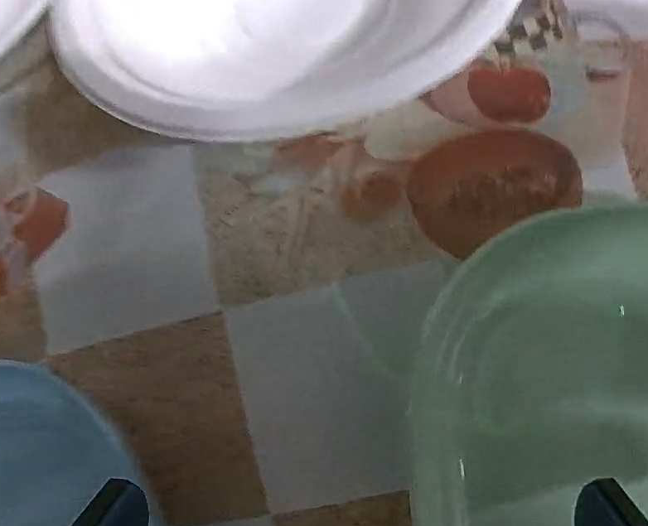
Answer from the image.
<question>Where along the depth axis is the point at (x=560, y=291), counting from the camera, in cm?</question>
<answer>12.0 centimetres</answer>
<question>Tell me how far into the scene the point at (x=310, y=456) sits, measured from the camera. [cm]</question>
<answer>12.2 centimetres</answer>
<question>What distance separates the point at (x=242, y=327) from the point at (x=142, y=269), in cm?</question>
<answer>3.4 centimetres</answer>
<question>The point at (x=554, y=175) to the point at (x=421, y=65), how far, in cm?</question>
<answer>4.5 centimetres</answer>
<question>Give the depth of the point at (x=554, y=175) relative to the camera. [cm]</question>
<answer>12.3 centimetres</answer>
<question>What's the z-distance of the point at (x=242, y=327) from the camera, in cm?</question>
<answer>12.9 centimetres</answer>
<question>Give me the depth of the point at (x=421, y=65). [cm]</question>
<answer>12.6 centimetres</answer>
